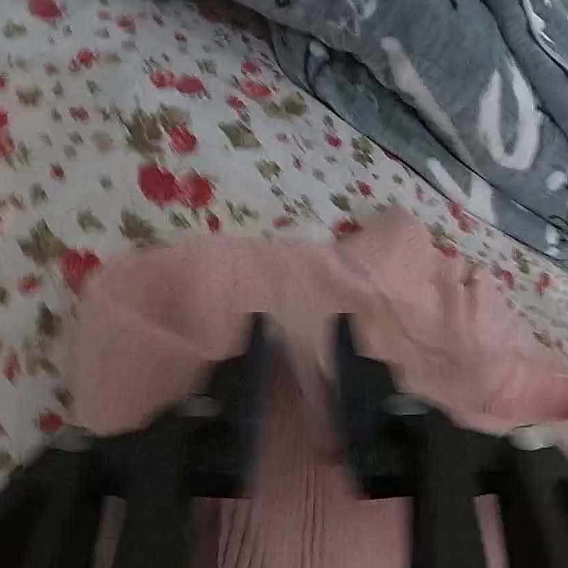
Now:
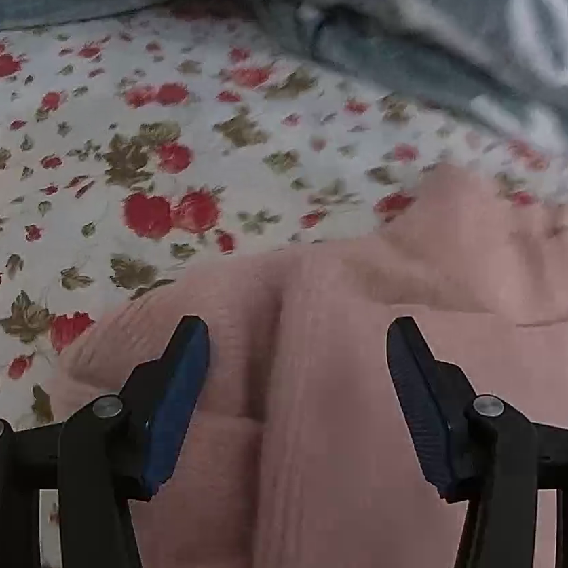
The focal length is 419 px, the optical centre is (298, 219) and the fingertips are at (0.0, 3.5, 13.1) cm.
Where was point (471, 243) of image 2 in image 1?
[401, 274]
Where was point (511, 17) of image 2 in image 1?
[482, 102]
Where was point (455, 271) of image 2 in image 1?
[385, 292]
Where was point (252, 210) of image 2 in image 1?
[238, 202]
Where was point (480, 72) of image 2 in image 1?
[440, 140]
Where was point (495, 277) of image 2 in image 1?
[414, 306]
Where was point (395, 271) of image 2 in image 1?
[340, 280]
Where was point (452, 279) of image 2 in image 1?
[381, 298]
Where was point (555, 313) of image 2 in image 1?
[456, 347]
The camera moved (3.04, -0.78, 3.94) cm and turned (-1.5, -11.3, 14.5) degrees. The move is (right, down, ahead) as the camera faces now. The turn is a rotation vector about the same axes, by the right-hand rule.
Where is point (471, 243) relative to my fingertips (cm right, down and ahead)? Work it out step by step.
Match in image 1: (401, 274)
Lens distortion: too large to triangulate
Depth ≈ 17.8 cm
Right of the camera ≈ 7.8 cm
Down from the camera ≈ 1.1 cm
From the fingertips = (right, down, depth) - fingertips = (7.8, 1.1, 17.8) - (0.0, 3.5, 13.1) = (7.8, -2.4, 4.7) cm
Would the fingertips close on that exact spot? no
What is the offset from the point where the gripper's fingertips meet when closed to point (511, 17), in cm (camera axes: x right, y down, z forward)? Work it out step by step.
Match in image 1: (482, 102)
Lens distortion: too large to triangulate
Depth ≈ 20.6 cm
Right of the camera ≈ 12.8 cm
Down from the camera ≈ -12.2 cm
From the fingertips = (right, down, depth) - fingertips = (12.8, -12.2, 20.6) - (0.0, 3.5, 13.1) = (12.8, -15.7, 7.5) cm
Would the fingertips close on that exact spot? no
